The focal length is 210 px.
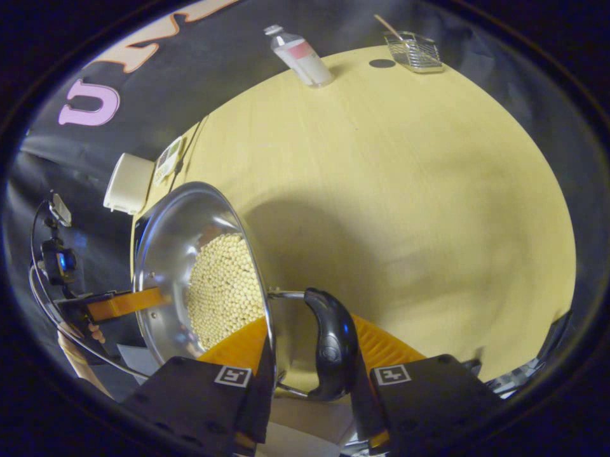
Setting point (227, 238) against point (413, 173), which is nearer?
point (413, 173)

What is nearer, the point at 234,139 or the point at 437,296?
the point at 437,296

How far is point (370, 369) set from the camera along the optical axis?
6.7cm

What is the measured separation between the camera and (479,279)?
11.1 centimetres

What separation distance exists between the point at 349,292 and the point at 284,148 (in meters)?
0.20

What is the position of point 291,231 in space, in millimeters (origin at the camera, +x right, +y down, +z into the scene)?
(-13, 4, 200)

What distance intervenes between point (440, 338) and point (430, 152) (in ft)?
0.61

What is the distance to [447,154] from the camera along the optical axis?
14.4cm

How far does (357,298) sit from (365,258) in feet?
0.13

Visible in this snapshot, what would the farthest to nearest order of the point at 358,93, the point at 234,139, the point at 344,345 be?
the point at 234,139 → the point at 358,93 → the point at 344,345

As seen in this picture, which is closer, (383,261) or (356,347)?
(356,347)

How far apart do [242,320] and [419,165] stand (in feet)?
0.82

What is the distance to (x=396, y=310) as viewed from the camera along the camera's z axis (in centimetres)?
13.8

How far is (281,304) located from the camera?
0.12 meters

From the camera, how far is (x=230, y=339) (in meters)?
0.10

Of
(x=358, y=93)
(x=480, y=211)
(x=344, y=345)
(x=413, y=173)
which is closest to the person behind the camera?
(x=344, y=345)

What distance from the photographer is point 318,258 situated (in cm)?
18.0

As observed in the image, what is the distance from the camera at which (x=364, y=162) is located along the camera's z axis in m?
0.18

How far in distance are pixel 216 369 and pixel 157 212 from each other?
0.22 m

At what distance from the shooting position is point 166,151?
457 millimetres

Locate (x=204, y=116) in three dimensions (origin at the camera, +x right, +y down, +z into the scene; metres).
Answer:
(-0.265, -0.335, 0.410)

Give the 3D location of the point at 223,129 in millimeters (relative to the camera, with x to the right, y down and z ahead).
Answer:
(-160, -219, 332)

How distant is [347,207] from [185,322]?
29.4 cm
